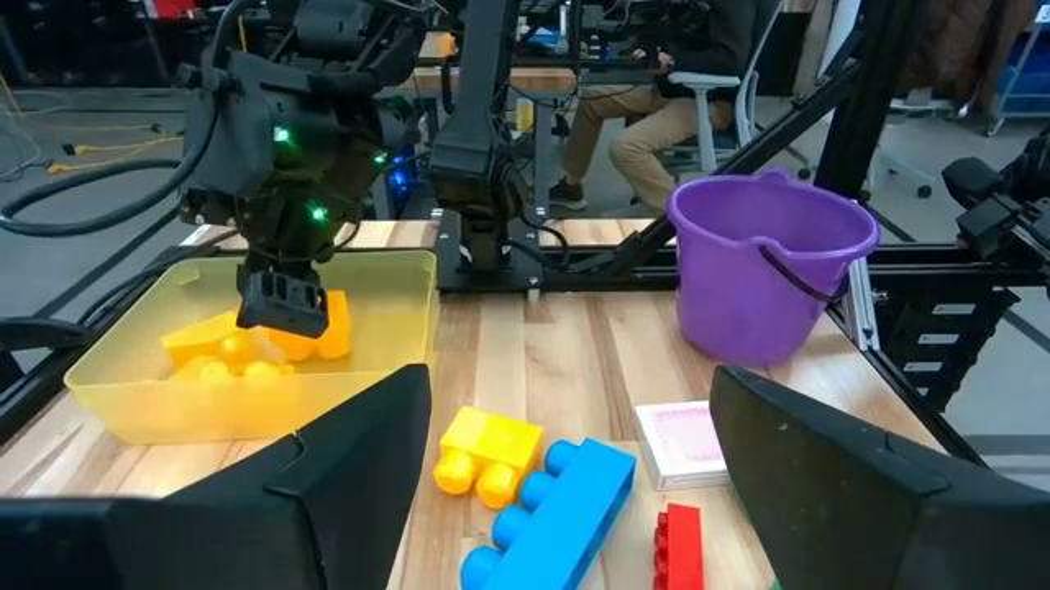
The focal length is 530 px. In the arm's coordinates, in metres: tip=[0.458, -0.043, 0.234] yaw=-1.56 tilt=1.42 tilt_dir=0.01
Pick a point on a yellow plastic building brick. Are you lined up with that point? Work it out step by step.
Yellow plastic building brick: at (489, 443)
Going straight down, the gripper lands: below the image
Gap right in the image ≈ -0.040 m
Gap up in the image ≈ 0.186 m
Image right, in the arm's axes = (cos(yaw), sin(yaw)) = (cos(-1.56), sin(-1.56)) = (0.011, -1.000)
Image up, in the arm's axes = (-sin(yaw), cos(yaw)) = (1.000, 0.011)
Move = gap right × image right + gap up × image up = -0.040 × (0.011, -1.000) + 0.186 × (1.000, 0.011) = (0.186, 0.042) m
Goal = tip + move = (0.458, -0.043) + (0.186, 0.042) = (0.644, -0.001) m
Distance to move = √(0.186² + 0.042²) = 0.191 m
Lined up (within 0.02 m)? 0.191 ≥ 0.02, so no
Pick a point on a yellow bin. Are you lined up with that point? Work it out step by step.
Yellow bin: at (155, 410)
Going straight down, the gripper lands: below the image
Gap right in the image ≈ -0.282 m
Gap up in the image ≈ 0.207 m
Image right, in the arm's axes = (cos(yaw), sin(yaw)) = (cos(-1.56), sin(-1.56)) = (0.011, -1.000)
Image up, in the arm's axes = (-sin(yaw), cos(yaw)) = (1.000, 0.011)
Move = gap right × image right + gap up × image up = -0.282 × (0.011, -1.000) + 0.207 × (1.000, 0.011) = (0.204, 0.284) m
Goal = tip + move = (0.458, -0.043) + (0.204, 0.284) = (0.662, 0.241) m
Distance to move = √(0.204² + 0.284²) = 0.350 m
Lined up (within 0.02 m)? 0.350 ≥ 0.02, so no
